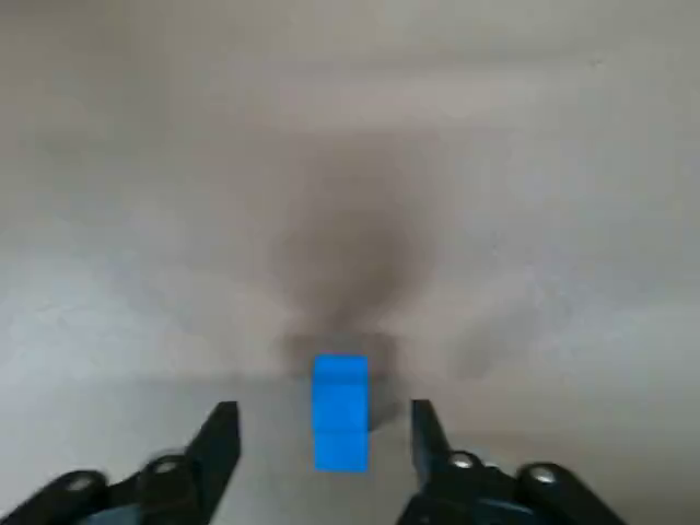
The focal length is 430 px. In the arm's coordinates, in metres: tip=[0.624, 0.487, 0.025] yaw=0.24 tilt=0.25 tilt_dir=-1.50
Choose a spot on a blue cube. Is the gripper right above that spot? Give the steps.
Blue cube: at (341, 410)
Where the gripper would land: (328, 412)
Offset right in the image ≈ 0.005 m
Offset up in the image ≈ 0.013 m
Image right, in the arm's axes = (cos(yaw), sin(yaw)) = (cos(0.24), sin(0.24)) = (0.971, 0.238)
Image up, in the arm's axes = (-sin(yaw), cos(yaw)) = (-0.238, 0.971)
Move = offset right × image right + offset up × image up = 0.005 × (0.971, 0.238) + 0.013 × (-0.238, 0.971) = (0.002, 0.014) m
Goal = tip + move = (0.624, 0.487) + (0.002, 0.014) = (0.626, 0.501) m
Length of the move = √(0.002² + 0.014²) = 0.014 m
Lined up (within 0.02 m)? 0.014 < 0.02, so yes
